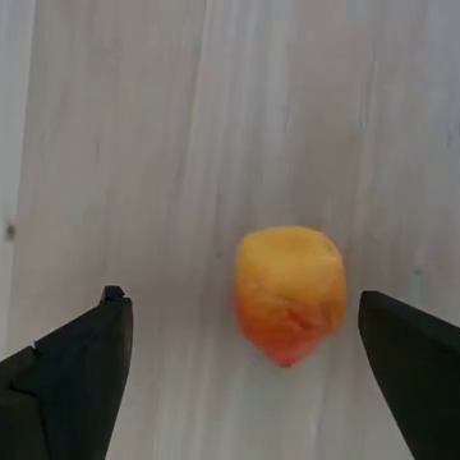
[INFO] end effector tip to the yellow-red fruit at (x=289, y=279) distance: 1.0 in
